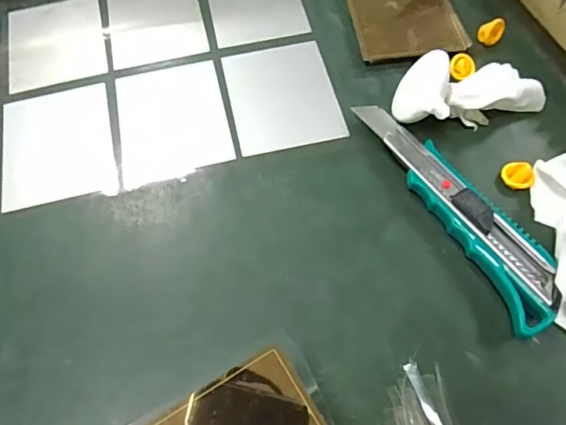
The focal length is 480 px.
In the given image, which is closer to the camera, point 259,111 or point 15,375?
point 15,375

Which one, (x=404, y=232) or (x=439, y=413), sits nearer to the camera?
(x=439, y=413)

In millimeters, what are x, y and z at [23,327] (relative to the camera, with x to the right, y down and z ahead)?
(-157, 69, 285)

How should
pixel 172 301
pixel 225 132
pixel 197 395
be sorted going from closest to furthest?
pixel 197 395, pixel 172 301, pixel 225 132

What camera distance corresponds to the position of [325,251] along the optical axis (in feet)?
1.007

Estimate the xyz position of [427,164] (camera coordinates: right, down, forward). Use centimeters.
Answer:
(9.6, -3.2, 32.1)

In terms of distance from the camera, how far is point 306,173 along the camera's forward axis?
1.095ft

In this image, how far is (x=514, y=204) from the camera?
0.322m

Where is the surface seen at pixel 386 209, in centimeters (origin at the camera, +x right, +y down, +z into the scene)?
(6.8, -0.2, 31.9)

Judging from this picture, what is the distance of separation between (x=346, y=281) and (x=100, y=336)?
0.152m

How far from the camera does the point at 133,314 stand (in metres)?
0.288

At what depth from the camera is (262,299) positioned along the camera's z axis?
29.2 cm

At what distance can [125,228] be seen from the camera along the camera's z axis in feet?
1.004

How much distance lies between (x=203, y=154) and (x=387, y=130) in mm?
130

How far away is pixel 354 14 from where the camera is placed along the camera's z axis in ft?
1.285

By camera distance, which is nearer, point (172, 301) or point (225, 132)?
point (172, 301)

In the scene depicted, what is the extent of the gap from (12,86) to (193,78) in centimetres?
14.6

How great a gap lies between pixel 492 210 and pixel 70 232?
269 mm

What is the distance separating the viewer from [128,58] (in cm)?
38.6

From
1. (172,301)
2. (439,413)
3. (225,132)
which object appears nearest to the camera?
(439,413)

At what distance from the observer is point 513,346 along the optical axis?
27.6 centimetres
